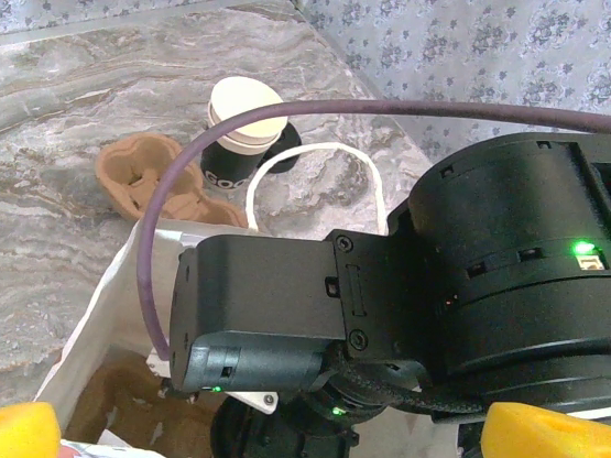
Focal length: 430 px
remaining stroke from the jaw tips to the cup (centimetres) ... 44
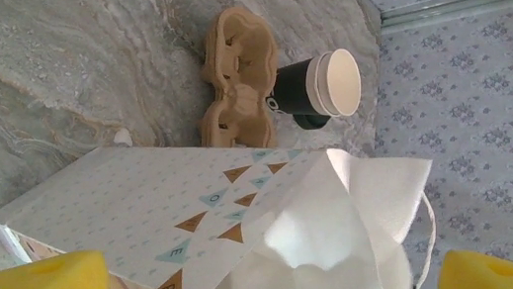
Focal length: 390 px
remaining stroke from the jaw tips to the bag near x=279, y=240 (centimetres) ... 6
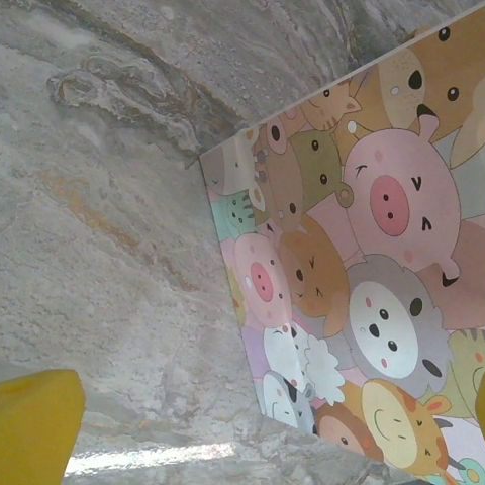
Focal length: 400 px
remaining stroke from the jaw tips to the cartoon-printed paper bag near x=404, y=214 (centimetres) ... 9
